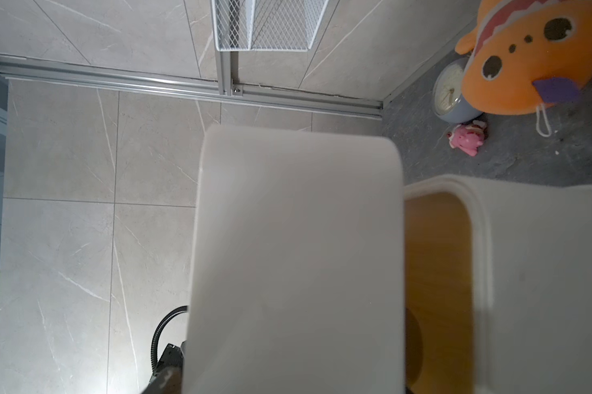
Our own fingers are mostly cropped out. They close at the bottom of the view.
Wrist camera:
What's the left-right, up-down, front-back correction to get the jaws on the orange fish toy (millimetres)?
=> right 251 / up 120 / forward 254
